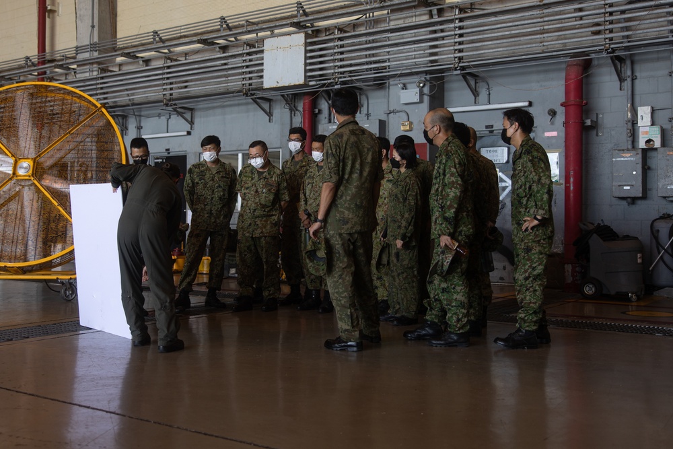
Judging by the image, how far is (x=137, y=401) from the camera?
2.94 meters

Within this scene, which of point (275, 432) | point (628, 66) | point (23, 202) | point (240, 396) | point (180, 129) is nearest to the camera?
point (275, 432)

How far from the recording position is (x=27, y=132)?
6.14m

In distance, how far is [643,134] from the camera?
7.42m

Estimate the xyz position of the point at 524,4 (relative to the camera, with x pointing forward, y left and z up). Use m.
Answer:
(7.38, -2.11, 2.46)

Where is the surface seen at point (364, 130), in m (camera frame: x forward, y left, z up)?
(4.15, -0.18, 0.59)

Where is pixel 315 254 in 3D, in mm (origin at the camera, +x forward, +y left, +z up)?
(4020, 125, -181)

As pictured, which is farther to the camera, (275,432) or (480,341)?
(480,341)

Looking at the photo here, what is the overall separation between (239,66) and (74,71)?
4.11 metres

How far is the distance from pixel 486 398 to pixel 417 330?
1.40 metres

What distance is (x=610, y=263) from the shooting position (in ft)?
22.7

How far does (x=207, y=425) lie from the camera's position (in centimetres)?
261

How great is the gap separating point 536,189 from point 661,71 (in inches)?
171

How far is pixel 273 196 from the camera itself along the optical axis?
5887mm

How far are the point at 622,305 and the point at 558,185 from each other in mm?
1901

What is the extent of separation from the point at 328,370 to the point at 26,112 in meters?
4.31

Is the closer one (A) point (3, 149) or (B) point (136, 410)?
(B) point (136, 410)

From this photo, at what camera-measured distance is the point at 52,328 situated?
4.92 m

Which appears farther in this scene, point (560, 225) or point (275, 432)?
point (560, 225)

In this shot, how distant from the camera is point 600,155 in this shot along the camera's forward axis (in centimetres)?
778

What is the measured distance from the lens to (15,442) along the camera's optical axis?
240 centimetres

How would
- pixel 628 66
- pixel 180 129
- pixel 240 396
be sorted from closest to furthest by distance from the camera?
pixel 240 396 → pixel 628 66 → pixel 180 129

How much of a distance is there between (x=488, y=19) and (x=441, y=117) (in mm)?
3918
